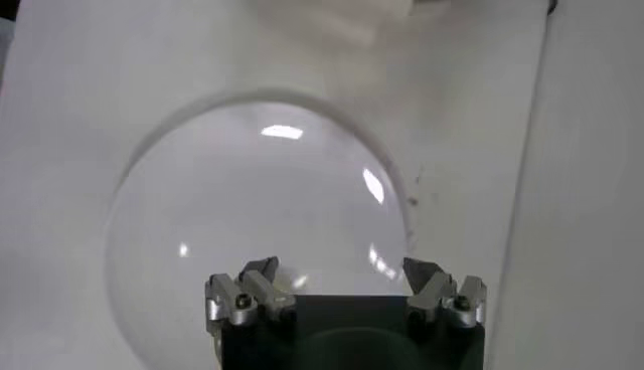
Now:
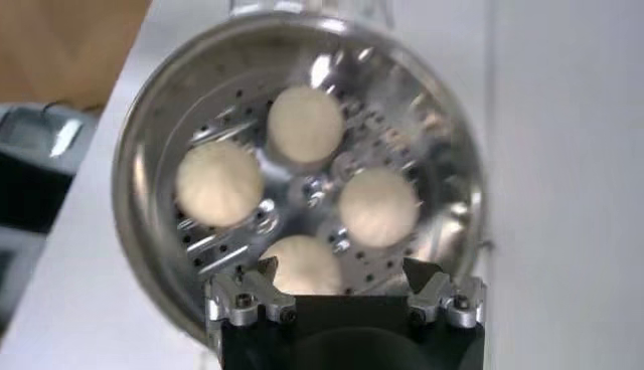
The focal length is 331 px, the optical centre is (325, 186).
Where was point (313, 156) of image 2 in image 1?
out of view
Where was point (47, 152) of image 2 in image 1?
out of view
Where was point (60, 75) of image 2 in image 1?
out of view
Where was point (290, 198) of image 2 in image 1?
out of view
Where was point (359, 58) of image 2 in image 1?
out of view
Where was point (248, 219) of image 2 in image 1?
out of view
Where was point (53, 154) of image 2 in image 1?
out of view
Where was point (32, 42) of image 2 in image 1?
out of view
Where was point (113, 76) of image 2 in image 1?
out of view
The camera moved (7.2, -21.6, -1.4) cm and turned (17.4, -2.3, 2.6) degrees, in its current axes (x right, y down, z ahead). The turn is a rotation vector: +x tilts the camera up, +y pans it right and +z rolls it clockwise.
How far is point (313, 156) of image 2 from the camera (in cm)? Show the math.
Match in image 1: out of view, so can't triangulate
Estimated depth ≈ 31.6 cm
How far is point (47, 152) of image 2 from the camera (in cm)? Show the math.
Match in image 1: out of view, so can't triangulate
Estimated depth ≈ 94.8 cm
